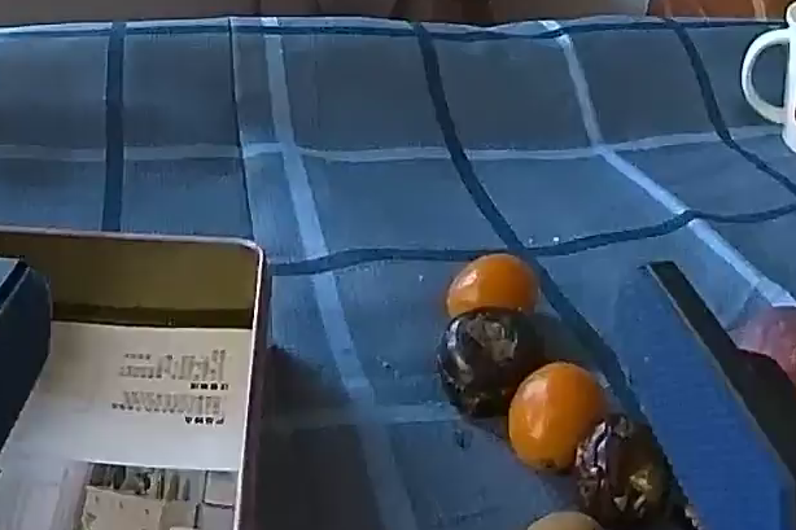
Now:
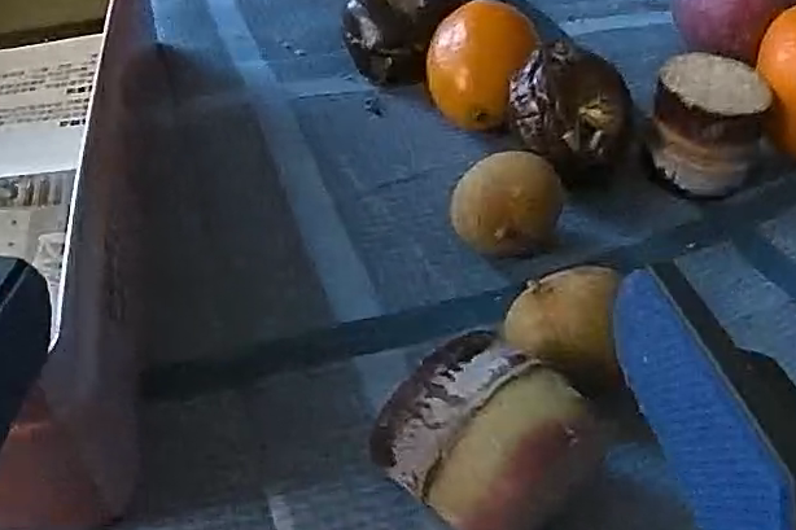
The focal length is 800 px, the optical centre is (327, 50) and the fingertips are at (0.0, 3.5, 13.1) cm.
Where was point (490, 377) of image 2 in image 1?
out of view
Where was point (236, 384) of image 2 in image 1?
out of view
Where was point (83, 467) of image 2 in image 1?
out of view
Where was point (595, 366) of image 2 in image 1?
out of view
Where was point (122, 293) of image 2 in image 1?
out of view
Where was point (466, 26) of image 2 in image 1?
[546, 387]
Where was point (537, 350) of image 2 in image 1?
out of view
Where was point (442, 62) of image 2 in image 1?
[522, 413]
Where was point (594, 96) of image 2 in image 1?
[643, 467]
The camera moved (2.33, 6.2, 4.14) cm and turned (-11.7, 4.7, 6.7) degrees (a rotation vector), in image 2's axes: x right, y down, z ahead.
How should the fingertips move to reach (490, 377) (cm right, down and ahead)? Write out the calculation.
In image 1: out of view, so can't triangulate
Depth ≈ 12.5 cm
Right of the camera ≈ 2.7 cm
Down from the camera ≈ 5.5 cm
From the fingertips = (right, down, depth) − fingertips = (2.7, 5.5, 12.5) − (0.0, 3.5, 13.1) = (2.7, 2.0, -0.6) cm
Between the fingers? maybe
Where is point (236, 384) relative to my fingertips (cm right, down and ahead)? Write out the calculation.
In image 1: out of view, so can't triangulate
Depth ≈ 16.0 cm
Right of the camera ≈ -2.0 cm
Down from the camera ≈ 7.2 cm
From the fingertips = (right, down, depth) − fingertips = (-2.0, 7.2, 16.0) − (0.0, 3.5, 13.1) = (-2.0, 3.7, 2.9) cm
Between the fingers? no
